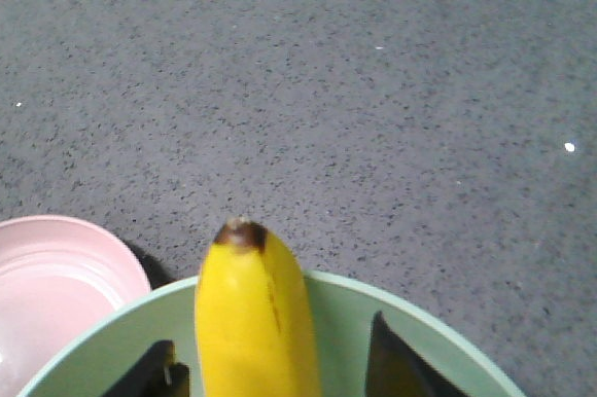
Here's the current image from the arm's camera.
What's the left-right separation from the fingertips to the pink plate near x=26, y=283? 0.154 m to the left
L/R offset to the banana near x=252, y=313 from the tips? 0.007 m to the left
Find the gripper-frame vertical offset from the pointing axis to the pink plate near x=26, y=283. 0.070 m down
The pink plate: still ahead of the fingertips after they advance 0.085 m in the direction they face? yes
